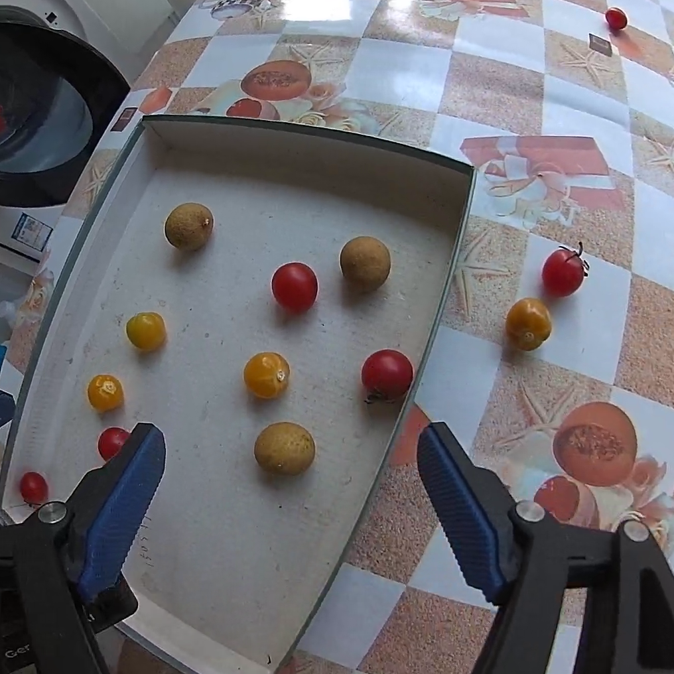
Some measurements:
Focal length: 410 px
- Suppose the picture is reflected across a vertical line. Would the orange tomato near column 530, row 318 then sit to the left or right of the red tomato near column 294, row 285?
- Left
- To make the orange tomato near column 530, row 318's bounding box enclose the red tomato near column 294, row 285 as well, do you extend it on the left or right side?
- Left
